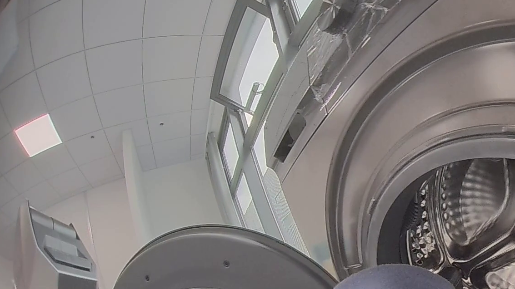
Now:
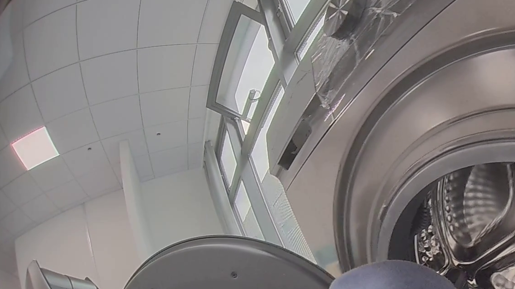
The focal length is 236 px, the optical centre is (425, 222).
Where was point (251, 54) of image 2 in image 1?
[256, 47]
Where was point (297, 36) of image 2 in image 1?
[302, 30]
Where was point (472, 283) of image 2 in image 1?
[467, 282]
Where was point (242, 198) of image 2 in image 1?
[243, 190]
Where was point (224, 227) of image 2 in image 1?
[225, 219]
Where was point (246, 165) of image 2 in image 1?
[248, 157]
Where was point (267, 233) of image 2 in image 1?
[267, 226]
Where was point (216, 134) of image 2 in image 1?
[219, 126]
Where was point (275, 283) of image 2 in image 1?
[266, 274]
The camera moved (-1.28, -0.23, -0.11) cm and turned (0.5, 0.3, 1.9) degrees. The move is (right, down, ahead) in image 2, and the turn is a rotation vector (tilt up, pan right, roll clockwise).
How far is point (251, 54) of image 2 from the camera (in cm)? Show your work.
Same point in image 1: (256, 47)
Lens distortion: too large to triangulate
Depth by eye ≈ 150.3 cm
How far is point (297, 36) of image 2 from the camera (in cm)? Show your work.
Same point in image 1: (302, 30)
Lens distortion: too large to triangulate
Depth by eye ≈ 115.9 cm
